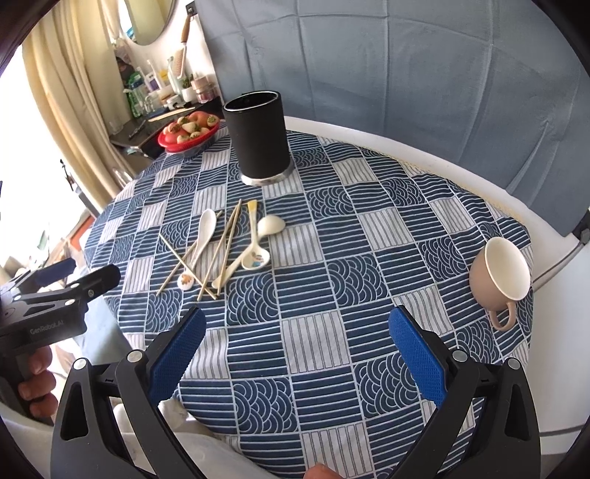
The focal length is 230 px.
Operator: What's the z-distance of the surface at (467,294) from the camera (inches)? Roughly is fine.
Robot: 10
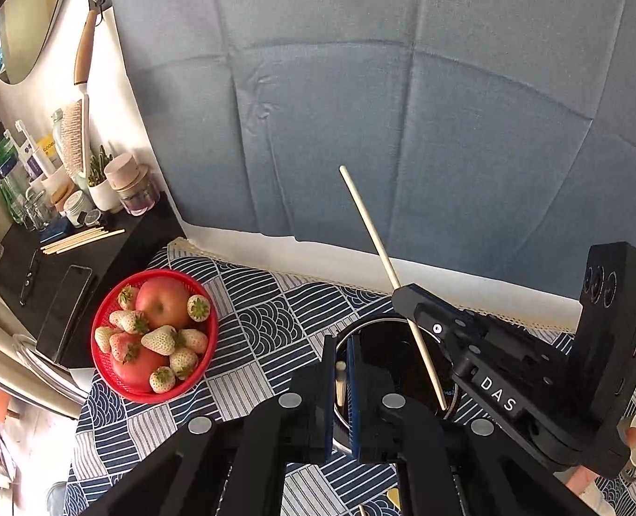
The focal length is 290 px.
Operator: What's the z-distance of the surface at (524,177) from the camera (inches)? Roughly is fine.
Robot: 10
